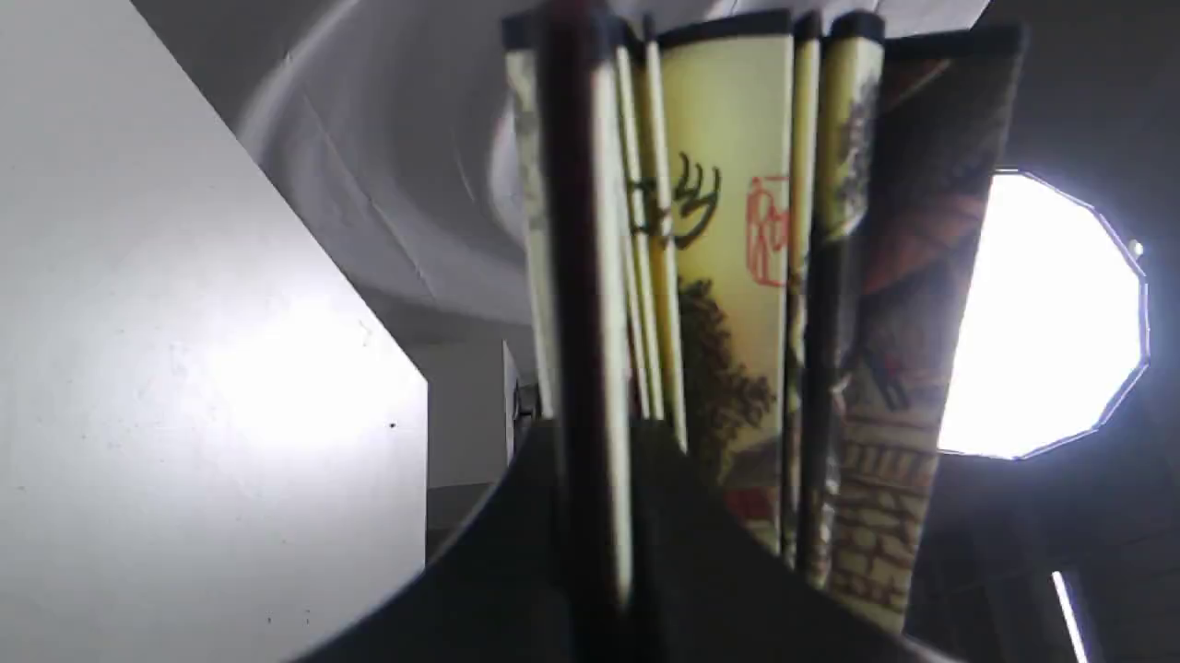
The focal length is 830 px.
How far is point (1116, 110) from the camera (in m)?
2.925
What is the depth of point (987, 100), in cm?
13.4
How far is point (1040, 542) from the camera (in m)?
3.790
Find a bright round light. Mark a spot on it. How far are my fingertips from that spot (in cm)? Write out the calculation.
Where the fingertips would meet: pixel (592, 483), depth ~ 12.2 cm
Bright round light: pixel (1051, 353), depth ~ 241.1 cm
Forward = object depth - fingertip depth = 241.1 - 12.2 = 228.9 cm
Right of the fingertips ~ 135.4 cm
Down from the fingertips ~ 17.3 cm
Distance = sqrt(forward**2 + right**2 + down**2) = sqrt(228.9**2 + 135.4**2 + 17.3**2) = 266.5 cm
